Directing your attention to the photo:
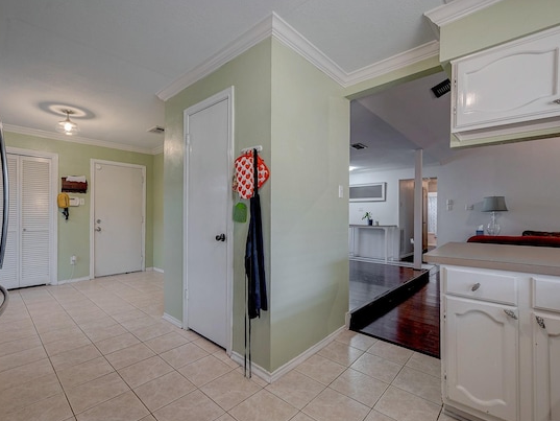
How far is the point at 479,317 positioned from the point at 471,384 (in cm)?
36

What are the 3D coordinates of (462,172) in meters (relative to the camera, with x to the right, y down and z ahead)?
(3.79, -0.78, 5.87)

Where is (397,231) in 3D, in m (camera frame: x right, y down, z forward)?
(2.77, 0.49, 6.59)

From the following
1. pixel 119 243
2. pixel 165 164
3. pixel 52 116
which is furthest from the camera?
pixel 119 243

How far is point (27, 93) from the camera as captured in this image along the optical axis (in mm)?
2872

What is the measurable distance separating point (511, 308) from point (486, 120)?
1093 millimetres

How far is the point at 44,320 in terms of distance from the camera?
9.34ft

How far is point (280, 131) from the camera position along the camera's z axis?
6.40 feet

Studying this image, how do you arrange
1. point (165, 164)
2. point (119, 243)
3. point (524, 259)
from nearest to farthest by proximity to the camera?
1. point (524, 259)
2. point (165, 164)
3. point (119, 243)

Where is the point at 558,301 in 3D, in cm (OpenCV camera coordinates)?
(123, 40, 126)

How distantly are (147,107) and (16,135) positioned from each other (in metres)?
2.39

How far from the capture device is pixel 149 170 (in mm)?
5414

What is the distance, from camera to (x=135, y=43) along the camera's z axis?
81.2 inches

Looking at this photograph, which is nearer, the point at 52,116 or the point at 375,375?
the point at 375,375

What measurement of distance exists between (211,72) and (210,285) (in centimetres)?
184

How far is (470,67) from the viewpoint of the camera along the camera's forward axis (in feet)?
5.85

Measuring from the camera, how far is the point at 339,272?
2.60 meters

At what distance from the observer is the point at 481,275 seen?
1439mm

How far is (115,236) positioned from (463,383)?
5.23m

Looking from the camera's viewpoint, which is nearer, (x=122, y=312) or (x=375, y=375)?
(x=375, y=375)

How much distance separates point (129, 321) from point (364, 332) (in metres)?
2.39

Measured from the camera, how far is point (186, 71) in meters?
2.48

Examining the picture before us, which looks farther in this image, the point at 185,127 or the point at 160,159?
the point at 160,159
